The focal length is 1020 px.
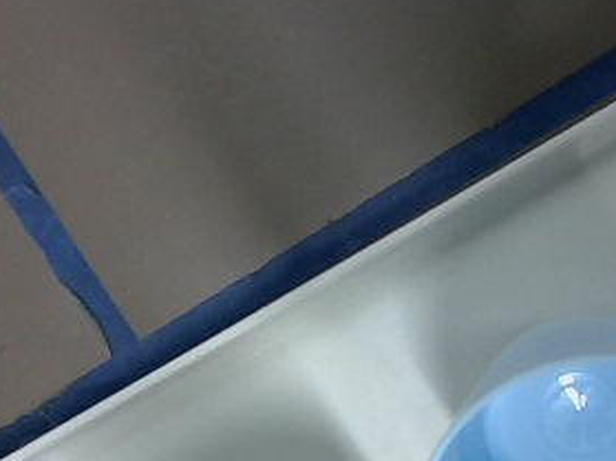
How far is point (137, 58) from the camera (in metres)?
0.284

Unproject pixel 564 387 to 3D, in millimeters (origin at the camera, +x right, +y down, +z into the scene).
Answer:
(68, 42, 266)

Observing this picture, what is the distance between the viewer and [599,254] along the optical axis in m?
0.265

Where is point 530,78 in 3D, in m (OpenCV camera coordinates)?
(0.058, -0.040, 0.265)

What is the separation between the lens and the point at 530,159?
262 mm

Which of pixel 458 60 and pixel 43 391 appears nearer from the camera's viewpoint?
pixel 458 60

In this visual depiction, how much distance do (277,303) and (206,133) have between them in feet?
0.163

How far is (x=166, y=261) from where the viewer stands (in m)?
0.290

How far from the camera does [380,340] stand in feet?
0.914

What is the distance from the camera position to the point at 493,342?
10.76 inches

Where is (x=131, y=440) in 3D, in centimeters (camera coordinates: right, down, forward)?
(-5.0, 6.0, 29.6)

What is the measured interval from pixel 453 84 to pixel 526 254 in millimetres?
49

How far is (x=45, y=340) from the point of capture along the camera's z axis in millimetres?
299

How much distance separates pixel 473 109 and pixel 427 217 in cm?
3.1

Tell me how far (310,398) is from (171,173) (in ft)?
0.237

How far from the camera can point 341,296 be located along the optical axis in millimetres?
279

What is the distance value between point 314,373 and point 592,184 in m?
0.092

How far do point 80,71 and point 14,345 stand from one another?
3.13 inches

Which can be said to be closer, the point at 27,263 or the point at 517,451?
the point at 517,451

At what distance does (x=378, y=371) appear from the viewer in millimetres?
280
